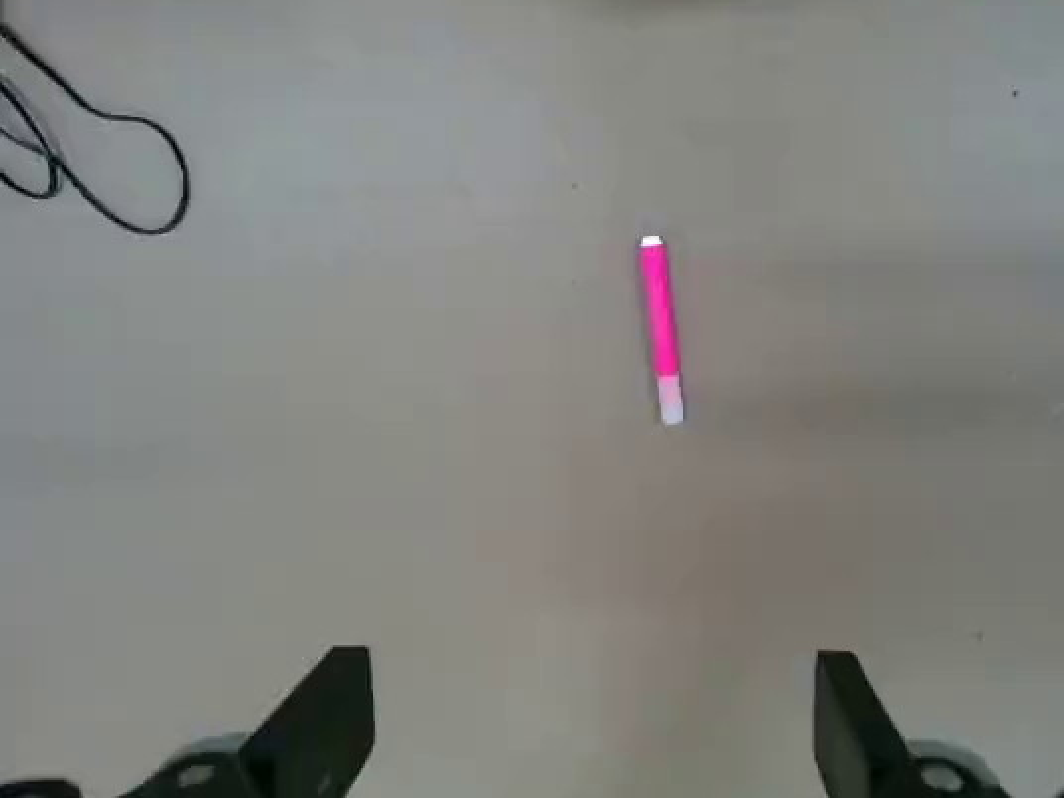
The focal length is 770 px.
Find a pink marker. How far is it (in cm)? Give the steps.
Pixel: (660, 328)
Endpoints: (650, 236), (672, 423)
Apparent span = √((672 − 650)² + (423 − 236)²) = 188 px
Actual span ≈ 13.4 cm
Distance = focal length × actual span ÷ apparent span = 770 × 13.4 ÷ 188 = 54.9 cm
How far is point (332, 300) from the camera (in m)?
0.54
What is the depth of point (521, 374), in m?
0.56
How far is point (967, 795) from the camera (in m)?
0.09
